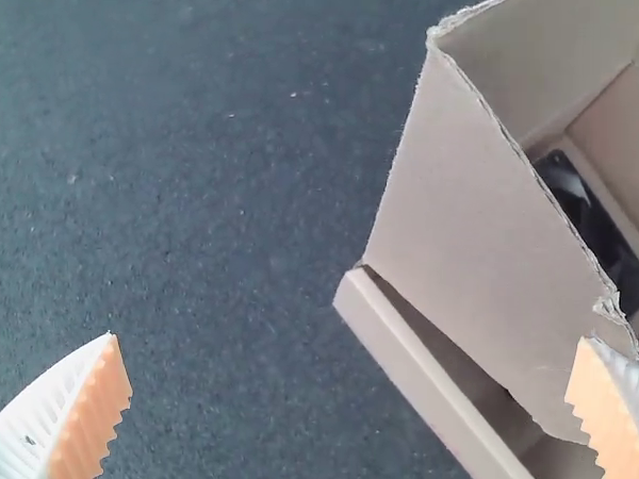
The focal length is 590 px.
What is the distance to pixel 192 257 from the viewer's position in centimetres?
28.7

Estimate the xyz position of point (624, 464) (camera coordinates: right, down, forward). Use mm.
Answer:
(56, 41, 88)

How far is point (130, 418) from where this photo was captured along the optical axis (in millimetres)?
264

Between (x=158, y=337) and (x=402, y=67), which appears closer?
(x=158, y=337)

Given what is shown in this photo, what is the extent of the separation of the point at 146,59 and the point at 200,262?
0.129 metres

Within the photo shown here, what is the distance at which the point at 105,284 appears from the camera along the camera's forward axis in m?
0.281

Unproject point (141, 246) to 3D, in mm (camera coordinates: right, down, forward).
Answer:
(-91, 3, 287)

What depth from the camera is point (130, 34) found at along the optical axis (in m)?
0.321

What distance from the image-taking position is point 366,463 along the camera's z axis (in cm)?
26.5

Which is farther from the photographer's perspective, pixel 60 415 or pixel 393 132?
pixel 393 132

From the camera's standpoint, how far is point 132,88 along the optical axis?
0.311 m

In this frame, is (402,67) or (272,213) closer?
(272,213)

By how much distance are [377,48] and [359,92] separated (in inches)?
1.30

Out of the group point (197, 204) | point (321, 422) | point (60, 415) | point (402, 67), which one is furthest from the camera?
point (402, 67)

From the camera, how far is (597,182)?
28.6 cm

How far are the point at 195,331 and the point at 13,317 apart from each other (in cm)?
10.7

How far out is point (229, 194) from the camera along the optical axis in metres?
0.296

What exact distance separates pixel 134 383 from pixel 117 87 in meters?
0.166

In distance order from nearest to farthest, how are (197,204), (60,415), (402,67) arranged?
(60,415), (197,204), (402,67)

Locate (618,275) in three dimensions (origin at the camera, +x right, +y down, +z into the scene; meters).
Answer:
(0.158, 0.018, 0.277)

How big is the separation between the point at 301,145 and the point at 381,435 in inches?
6.04

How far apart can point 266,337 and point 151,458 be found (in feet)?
0.280

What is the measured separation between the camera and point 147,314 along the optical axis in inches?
10.95
